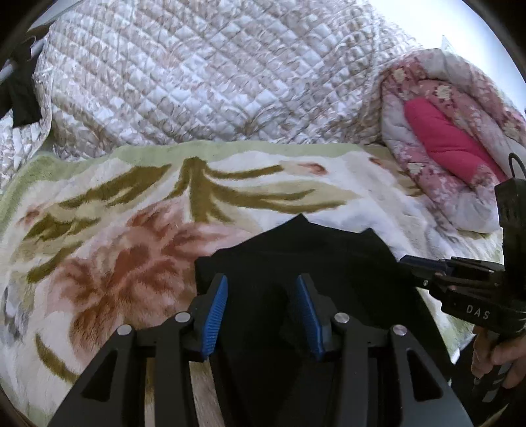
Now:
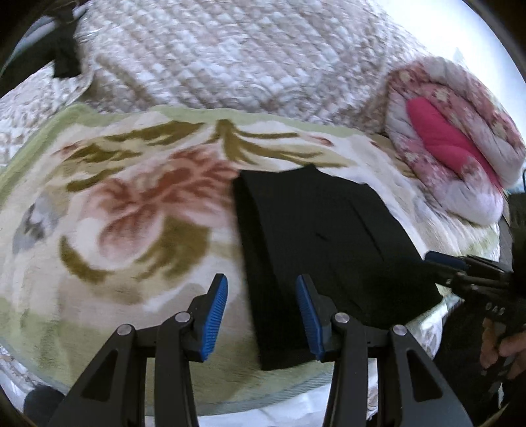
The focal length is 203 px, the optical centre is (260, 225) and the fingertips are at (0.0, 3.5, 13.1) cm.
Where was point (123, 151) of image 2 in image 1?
[79, 220]
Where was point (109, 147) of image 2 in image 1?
[64, 217]
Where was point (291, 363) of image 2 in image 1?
out of view
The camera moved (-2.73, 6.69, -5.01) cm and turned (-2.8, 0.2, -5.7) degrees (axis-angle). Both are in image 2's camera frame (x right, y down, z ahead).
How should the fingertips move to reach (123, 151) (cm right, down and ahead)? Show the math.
In image 1: (79, 220)
Lens distortion: too large to triangulate
Depth ~ 22.2 cm
Right of the camera ~ -19.1 cm
Down from the camera ~ -10.3 cm
From the fingertips = (right, down, depth) - fingertips = (-19.1, -10.3, 22.2) - (0.0, 3.5, 13.1) = (-19.1, -13.8, 9.1) cm
Between the fingers? no
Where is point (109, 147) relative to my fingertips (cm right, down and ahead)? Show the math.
In image 1: (64, 217)
Lens distortion: too large to triangulate
Depth ~ 20.8 cm
Right of the camera ~ -20.9 cm
Down from the camera ~ -10.8 cm
From the fingertips = (right, down, depth) - fingertips = (-20.9, -10.8, 20.8) - (0.0, 3.5, 13.1) = (-20.9, -14.3, 7.7) cm
Between the fingers? no
